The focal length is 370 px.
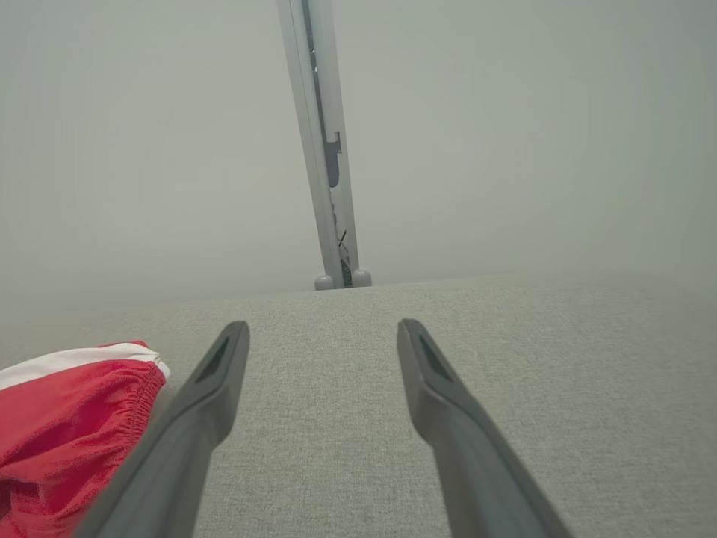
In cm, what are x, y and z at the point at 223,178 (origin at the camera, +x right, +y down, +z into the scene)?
(-24.4, -16.3, 65.4)

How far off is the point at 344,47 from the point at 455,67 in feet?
0.569

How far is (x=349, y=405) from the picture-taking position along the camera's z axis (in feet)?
0.876

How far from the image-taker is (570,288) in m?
0.402

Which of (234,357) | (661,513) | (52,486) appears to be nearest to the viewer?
(234,357)

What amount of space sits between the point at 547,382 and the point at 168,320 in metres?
0.388

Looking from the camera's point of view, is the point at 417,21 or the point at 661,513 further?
the point at 417,21

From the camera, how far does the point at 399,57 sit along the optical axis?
0.593 m

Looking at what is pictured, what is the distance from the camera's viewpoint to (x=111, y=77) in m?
0.579

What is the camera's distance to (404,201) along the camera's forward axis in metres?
0.689

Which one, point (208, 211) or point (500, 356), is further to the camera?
point (208, 211)

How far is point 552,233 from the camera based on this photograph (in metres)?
0.714

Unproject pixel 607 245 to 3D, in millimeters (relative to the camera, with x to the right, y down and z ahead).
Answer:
(457, -42, 725)

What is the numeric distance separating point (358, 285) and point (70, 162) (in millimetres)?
587

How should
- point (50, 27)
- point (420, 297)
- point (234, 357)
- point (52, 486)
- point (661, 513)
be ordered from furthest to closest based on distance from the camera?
1. point (50, 27)
2. point (420, 297)
3. point (661, 513)
4. point (52, 486)
5. point (234, 357)

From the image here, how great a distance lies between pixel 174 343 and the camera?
35.7 centimetres

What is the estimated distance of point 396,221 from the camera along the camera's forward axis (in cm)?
70.5

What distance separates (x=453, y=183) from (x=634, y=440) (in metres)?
0.509

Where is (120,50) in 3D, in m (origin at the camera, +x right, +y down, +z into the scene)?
(-0.379, -0.351, 0.565)

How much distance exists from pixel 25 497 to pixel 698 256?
0.997 metres

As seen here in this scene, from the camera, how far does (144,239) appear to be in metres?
0.691

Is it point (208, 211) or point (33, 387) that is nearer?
point (33, 387)

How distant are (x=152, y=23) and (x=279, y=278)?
0.467 m
